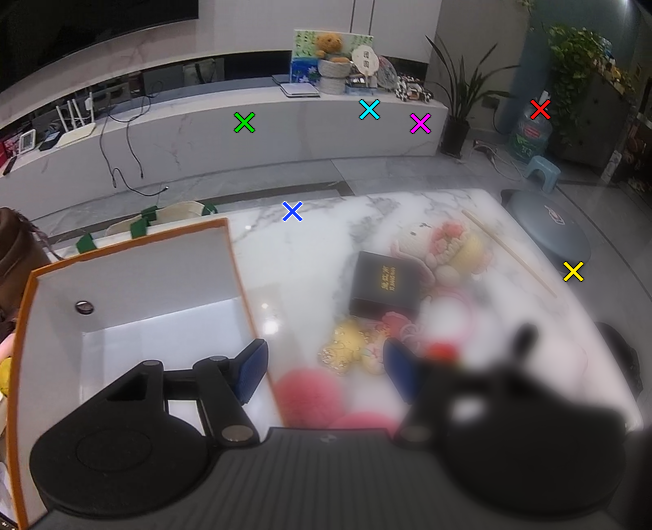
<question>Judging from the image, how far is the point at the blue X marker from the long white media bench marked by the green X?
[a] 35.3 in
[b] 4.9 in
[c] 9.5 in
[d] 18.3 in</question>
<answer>[a] 35.3 in</answer>
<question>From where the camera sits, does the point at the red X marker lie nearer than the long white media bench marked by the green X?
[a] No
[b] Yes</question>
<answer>[a] No</answer>
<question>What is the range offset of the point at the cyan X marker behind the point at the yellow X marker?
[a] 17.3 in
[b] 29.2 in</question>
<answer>[b] 29.2 in</answer>
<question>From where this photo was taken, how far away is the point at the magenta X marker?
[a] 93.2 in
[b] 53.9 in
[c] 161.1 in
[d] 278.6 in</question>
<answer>[b] 53.9 in</answer>
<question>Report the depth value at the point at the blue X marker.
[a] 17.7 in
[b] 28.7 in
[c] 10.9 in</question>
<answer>[a] 17.7 in</answer>
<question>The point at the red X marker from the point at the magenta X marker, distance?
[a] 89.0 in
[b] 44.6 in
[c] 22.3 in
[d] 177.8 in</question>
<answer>[b] 44.6 in</answer>
